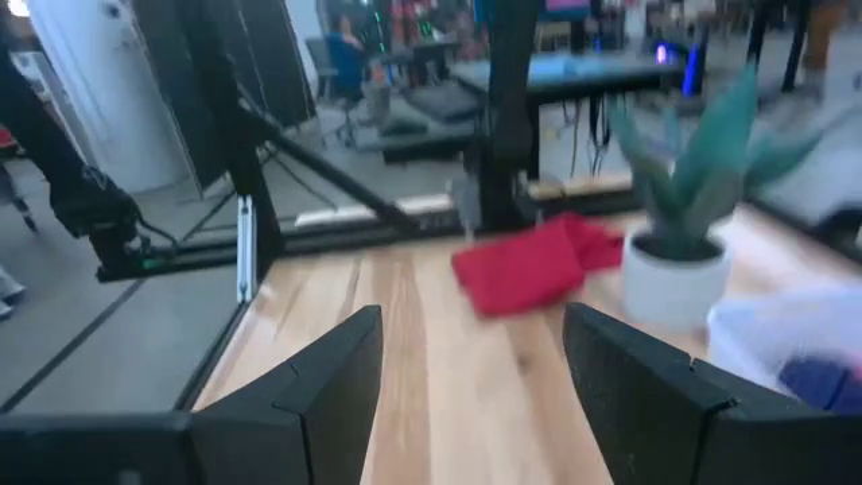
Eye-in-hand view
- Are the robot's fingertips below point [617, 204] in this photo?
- Yes.
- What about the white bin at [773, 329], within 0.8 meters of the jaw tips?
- Yes.
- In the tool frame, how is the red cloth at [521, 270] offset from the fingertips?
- Right 0.098 meters, down 0.162 meters, forward 0.396 meters.
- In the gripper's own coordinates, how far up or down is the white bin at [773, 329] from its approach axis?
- Down 0.125 meters.
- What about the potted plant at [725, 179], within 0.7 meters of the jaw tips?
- Yes.
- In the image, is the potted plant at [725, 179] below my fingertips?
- No.
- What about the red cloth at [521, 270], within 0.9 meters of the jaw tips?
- Yes.
